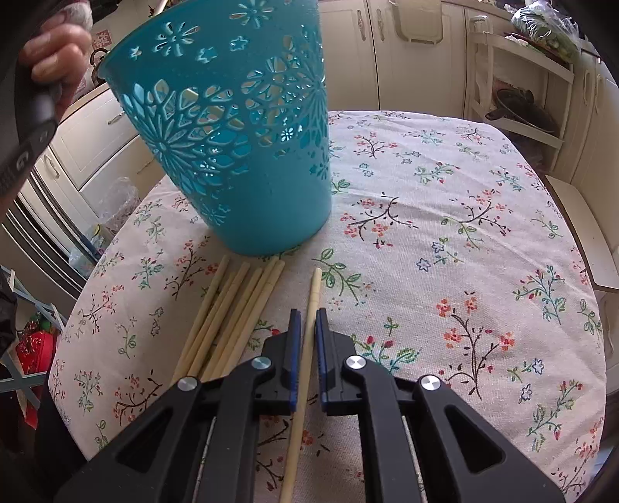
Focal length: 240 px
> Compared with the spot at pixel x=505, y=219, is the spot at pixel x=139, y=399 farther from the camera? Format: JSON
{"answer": false}
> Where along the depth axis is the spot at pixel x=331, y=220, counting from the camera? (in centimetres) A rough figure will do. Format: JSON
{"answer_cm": 18}
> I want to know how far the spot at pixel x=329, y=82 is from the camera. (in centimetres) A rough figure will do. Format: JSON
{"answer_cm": 80}
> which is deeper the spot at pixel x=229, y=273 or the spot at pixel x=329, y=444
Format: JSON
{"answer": "spot at pixel x=229, y=273"}
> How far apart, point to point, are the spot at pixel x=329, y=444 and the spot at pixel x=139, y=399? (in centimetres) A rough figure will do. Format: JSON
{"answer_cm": 13}
